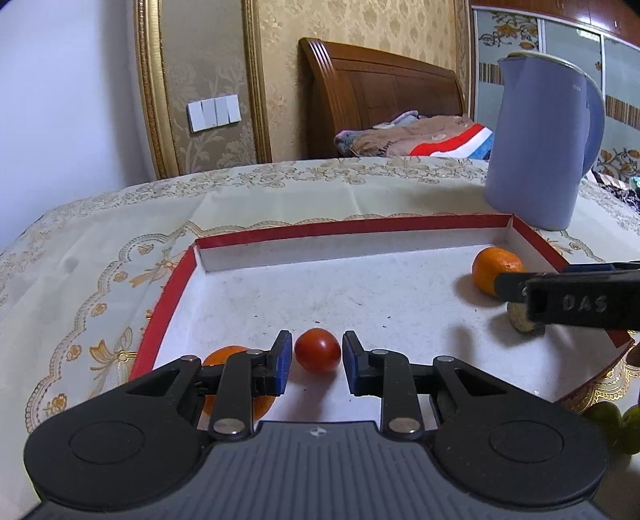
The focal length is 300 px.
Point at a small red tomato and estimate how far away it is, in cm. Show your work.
Location: (316, 349)
Opposite edges: (301, 334), (334, 368)
Size in pixels = √((334 - 301)² + (368 - 334)²) = 47 px
Physical size ≈ 2.6 cm
Distance from the camera = focal length · physical size / size in pixels = 300 · 2.6 / 47 = 16.6 cm
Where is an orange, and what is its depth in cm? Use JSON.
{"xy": [492, 261], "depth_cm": 20.3}
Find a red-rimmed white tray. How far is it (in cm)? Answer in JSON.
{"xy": [392, 280], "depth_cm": 23.9}
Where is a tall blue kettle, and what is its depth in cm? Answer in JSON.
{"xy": [547, 139], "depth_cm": 26.4}
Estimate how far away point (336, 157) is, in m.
1.09
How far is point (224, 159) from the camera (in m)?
0.88
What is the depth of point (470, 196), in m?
0.39
